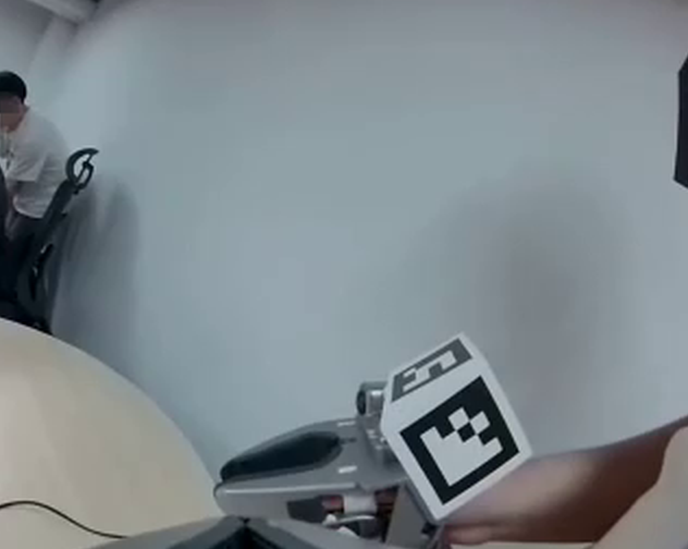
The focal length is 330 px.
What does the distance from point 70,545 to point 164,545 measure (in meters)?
0.37

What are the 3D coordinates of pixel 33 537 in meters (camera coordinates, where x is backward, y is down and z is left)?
(-0.177, 0.286, 0.332)

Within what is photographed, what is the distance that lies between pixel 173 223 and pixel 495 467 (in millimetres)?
1183

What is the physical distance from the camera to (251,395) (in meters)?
0.83

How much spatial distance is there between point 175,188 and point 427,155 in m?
0.85

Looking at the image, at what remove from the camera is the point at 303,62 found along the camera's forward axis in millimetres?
1013

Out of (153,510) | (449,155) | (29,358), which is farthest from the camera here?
(449,155)

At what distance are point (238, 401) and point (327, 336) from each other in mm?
326

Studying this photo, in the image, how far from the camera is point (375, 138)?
86.9 cm

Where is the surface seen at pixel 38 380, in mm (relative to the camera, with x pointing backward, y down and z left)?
(-404, 169, 548)

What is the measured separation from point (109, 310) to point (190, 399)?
0.62 m

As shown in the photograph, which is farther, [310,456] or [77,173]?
[77,173]

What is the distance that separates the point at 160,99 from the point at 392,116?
106.7 centimetres

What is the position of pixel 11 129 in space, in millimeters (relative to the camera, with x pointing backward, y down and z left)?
(-1020, -802, 1411)

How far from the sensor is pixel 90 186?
4.658 ft

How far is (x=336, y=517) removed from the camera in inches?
6.59

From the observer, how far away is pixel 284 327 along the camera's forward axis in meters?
0.84

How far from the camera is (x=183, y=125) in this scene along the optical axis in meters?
1.18

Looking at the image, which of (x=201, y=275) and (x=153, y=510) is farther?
(x=201, y=275)

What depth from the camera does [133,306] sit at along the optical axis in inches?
42.73

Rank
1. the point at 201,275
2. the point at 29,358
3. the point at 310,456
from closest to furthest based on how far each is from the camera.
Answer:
the point at 310,456
the point at 29,358
the point at 201,275

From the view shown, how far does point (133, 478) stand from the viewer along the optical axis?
14.19 inches

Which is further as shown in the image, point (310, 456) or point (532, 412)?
point (532, 412)
